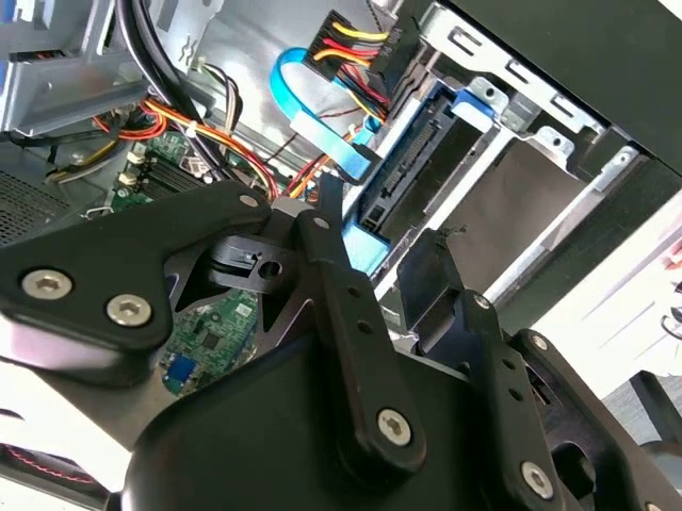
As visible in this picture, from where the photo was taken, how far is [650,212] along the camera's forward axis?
0.171 m

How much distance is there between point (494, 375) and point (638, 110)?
0.423 ft

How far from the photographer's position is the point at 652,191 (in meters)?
0.168

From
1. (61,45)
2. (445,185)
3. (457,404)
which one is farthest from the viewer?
(61,45)

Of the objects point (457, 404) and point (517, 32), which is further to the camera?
point (517, 32)

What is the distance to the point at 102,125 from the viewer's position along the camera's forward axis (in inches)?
11.29

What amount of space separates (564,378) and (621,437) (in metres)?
0.017

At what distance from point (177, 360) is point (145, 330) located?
412 millimetres

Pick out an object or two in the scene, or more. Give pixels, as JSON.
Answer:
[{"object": "blue flat cable", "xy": [309, 118]}]

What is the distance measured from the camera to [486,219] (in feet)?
0.976

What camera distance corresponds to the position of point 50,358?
61mm

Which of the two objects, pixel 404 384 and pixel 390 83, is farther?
pixel 390 83

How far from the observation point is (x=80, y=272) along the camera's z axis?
69 millimetres

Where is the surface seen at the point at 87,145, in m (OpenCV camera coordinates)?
(-0.204, -0.087, 0.338)

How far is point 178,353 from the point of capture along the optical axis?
0.440 meters

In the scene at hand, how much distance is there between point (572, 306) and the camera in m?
0.399

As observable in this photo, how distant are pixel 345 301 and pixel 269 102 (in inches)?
11.27

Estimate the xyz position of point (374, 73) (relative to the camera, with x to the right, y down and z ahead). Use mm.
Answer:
(12, -61, 143)
